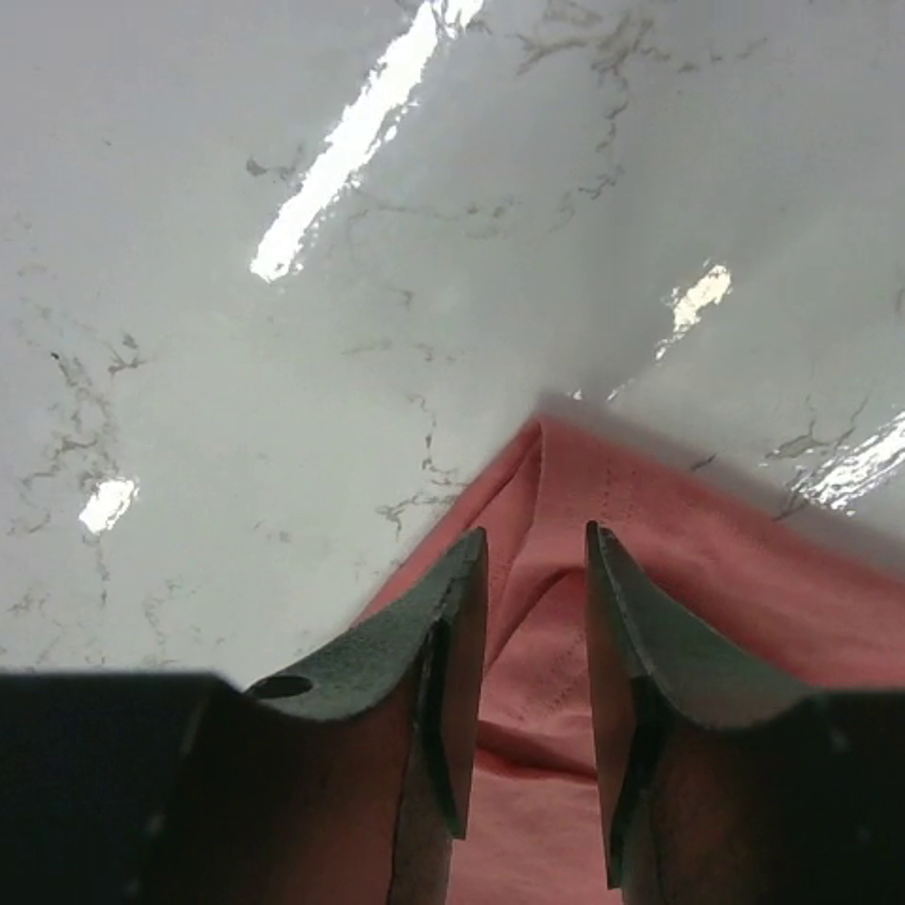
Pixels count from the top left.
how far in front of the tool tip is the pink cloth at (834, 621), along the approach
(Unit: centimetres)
1.2cm
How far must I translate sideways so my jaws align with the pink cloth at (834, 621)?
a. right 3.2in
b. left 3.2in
a. right 3.2in
